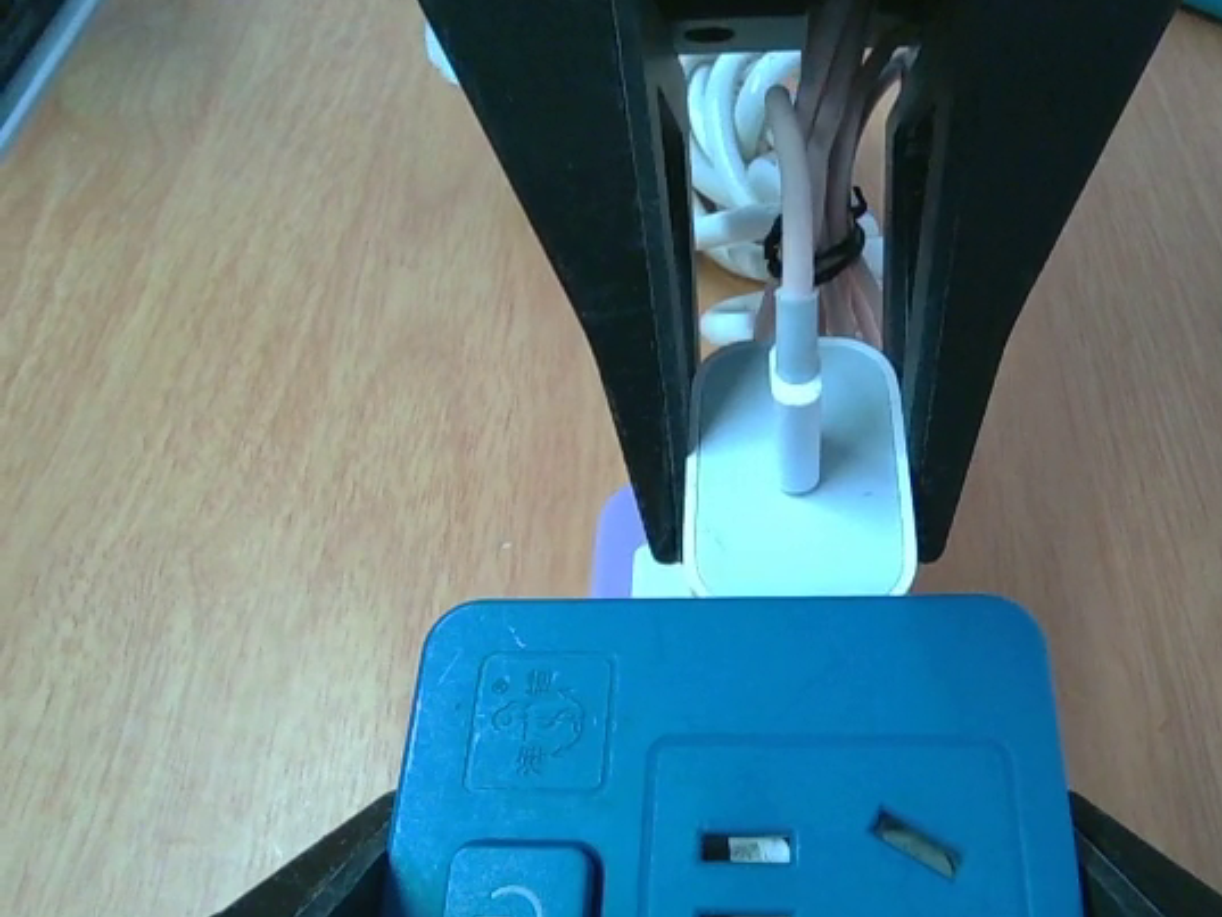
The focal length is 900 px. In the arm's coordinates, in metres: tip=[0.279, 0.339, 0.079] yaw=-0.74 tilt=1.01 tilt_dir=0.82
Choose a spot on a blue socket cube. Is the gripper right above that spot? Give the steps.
Blue socket cube: pixel (749, 670)
Where the gripper would land: (727, 843)
Error right in the image ≈ 0.002 m
Error up in the image ≈ 0.010 m
Image right, in the arm's axes = (cos(yaw), sin(yaw)) = (cos(-0.74), sin(-0.74)) = (0.738, -0.674)
Image up, in the arm's axes = (-sin(yaw), cos(yaw)) = (0.674, 0.738)
Move = error right × image right + error up × image up = 0.002 × (0.738, -0.674) + 0.010 × (0.674, 0.738) = (0.008, 0.006) m
New position = tip + move = (0.279, 0.339) + (0.008, 0.006) = (0.287, 0.345) m
Length of the move = √(0.008² + 0.006²) = 0.010 m
Lined up (within 0.02 m)? 0.010 < 0.02, so yes
